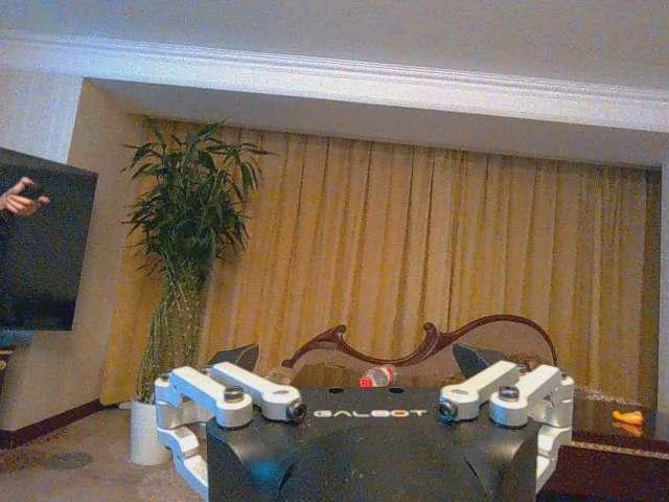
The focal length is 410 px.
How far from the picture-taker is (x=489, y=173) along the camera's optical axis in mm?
3303

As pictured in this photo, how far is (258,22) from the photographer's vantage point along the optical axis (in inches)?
89.23

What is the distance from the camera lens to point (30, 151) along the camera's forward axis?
8.408 ft

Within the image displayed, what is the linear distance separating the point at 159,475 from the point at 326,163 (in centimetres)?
240.1

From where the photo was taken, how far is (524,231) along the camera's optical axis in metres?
3.230

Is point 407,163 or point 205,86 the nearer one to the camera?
point 205,86

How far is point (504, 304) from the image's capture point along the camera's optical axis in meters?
3.168

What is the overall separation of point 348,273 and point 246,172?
3.525ft

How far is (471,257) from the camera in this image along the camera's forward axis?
3.212m

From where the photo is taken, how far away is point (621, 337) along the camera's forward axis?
3114 mm

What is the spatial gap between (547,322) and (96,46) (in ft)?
12.124

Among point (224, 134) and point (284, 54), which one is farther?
point (224, 134)

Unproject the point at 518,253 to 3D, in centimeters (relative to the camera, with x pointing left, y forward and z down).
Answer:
(-143.0, 321.1, -1.6)

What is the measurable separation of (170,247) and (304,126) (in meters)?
1.324

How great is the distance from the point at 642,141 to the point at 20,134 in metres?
3.979

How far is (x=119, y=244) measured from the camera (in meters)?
3.202

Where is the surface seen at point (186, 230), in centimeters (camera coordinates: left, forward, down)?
(91.0, 250.7, -15.3)

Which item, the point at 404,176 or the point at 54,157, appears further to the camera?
the point at 404,176

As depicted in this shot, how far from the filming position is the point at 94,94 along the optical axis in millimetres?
2736

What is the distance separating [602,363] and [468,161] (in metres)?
1.852

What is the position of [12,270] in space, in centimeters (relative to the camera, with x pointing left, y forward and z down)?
(167.9, 211.6, 7.6)
